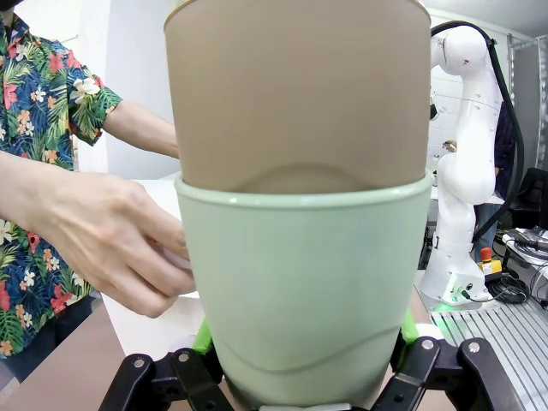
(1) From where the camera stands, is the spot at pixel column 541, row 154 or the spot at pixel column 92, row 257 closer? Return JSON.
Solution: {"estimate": "spot at pixel column 92, row 257"}
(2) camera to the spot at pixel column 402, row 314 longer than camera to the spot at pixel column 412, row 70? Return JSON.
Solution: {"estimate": true}
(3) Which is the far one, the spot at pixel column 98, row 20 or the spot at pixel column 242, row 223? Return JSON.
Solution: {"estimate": "spot at pixel column 98, row 20"}
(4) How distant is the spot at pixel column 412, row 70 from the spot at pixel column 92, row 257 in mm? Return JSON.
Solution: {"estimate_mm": 205}
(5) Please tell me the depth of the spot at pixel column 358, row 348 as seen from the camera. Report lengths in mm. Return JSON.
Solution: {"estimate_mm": 79}
